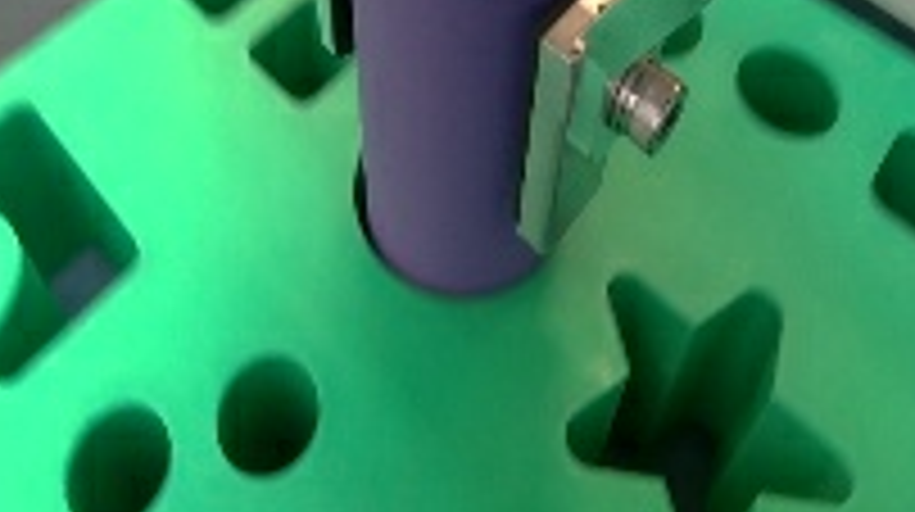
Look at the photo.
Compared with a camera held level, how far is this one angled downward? 53 degrees.
